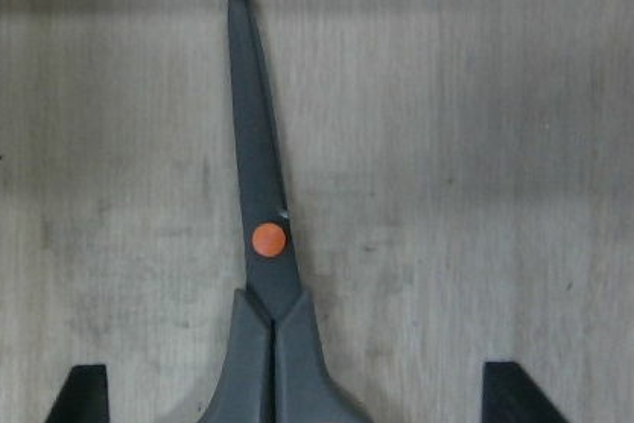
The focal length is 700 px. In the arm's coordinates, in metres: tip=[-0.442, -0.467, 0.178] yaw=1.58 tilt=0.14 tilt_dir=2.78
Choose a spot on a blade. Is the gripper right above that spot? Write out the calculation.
Blade: at (271, 276)
Going straight down, the gripper lands at: (270, 333)
Error right in the image ≈ 0.000 m
Error up in the image ≈ 0.016 m
Image right, in the arm's axes = (cos(yaw), sin(yaw)) = (cos(1.58), sin(1.58)) = (-0.009, 1.000)
Image up, in the arm's axes = (-sin(yaw), cos(yaw)) = (-1.000, -0.009)
Move = error right × image right + error up × image up = 0.000 × (-0.009, 1.000) + 0.016 × (-1.000, -0.009) = (-0.016, 0.000) m
Target = tip + move = (-0.442, -0.467) + (-0.016, 0.000) = (-0.458, -0.467) m
Length of the move = √((-0.016)² + 0.000²) = 0.016 m
Lined up (within 0.02 m)? 0.016 < 0.02, so yes
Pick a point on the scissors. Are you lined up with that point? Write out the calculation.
Scissors: at (278, 399)
Going straight down, the gripper lands at: (270, 333)
Error right in the image ≈ 0.002 m
Error up in the image ≈ -0.019 m
Image right, in the arm's axes = (cos(yaw), sin(yaw)) = (cos(1.58), sin(1.58)) = (-0.009, 1.000)
Image up, in the arm's axes = (-sin(yaw), cos(yaw)) = (-1.000, -0.009)
Move = error right × image right + error up × image up = 0.002 × (-0.009, 1.000) + (-0.019) × (-1.000, -0.009) = (0.019, 0.002) m
Target = tip + move = (-0.442, -0.467) + (0.019, 0.002) = (-0.423, -0.465) m
Length of the move = √(0.019² + 0.002²) = 0.019 m
Lined up (within 0.02 m)? 0.019 < 0.02, so yes
